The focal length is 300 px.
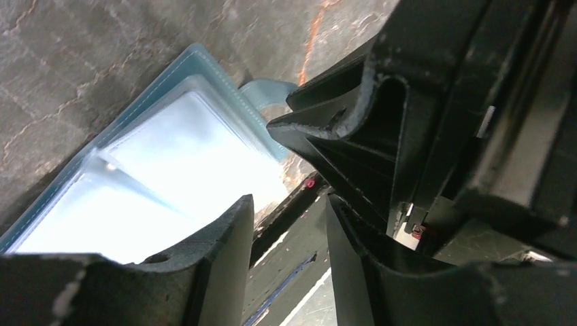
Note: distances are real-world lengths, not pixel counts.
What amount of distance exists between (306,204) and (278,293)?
10.5 centimetres

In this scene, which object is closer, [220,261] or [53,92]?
[220,261]

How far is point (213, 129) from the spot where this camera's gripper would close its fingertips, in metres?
0.064

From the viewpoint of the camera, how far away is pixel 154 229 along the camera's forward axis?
175 mm

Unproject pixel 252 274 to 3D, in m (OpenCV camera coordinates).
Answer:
(-0.038, 0.104, 0.276)

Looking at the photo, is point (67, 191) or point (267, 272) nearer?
point (67, 191)

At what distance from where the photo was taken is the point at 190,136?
167 millimetres

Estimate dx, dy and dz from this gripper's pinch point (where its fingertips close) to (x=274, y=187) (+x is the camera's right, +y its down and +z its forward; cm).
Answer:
(-1.4, 0.1, 9.6)

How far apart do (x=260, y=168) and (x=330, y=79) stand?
0.098m

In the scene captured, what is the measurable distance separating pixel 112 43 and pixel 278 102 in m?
0.106

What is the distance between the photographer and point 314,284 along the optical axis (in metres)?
0.352

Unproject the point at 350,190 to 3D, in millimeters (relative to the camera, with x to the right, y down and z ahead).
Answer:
(25, 12, 133)

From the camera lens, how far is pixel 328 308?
412 mm

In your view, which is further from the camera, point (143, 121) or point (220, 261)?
point (143, 121)

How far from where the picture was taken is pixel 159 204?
17.4 centimetres

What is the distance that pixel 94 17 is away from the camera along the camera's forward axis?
12.9cm

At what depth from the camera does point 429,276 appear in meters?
0.043

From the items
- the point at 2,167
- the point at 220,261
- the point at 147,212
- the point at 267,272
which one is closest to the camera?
the point at 220,261

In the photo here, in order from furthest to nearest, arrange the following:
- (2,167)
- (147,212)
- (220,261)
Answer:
(147,212)
(2,167)
(220,261)

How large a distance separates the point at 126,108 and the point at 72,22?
0.042 m

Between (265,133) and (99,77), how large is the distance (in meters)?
0.100

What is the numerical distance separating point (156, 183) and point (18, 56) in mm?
81

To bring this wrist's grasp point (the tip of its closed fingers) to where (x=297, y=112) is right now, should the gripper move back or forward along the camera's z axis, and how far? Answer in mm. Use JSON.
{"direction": "back", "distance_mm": 24}

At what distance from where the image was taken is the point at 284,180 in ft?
0.822

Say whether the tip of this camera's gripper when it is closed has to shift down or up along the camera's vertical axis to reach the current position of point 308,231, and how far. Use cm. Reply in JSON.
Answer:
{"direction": "down", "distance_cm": 5.0}

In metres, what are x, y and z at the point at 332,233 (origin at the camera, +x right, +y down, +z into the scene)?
(0.016, 0.028, 0.121)

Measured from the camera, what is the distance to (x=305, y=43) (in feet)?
0.674
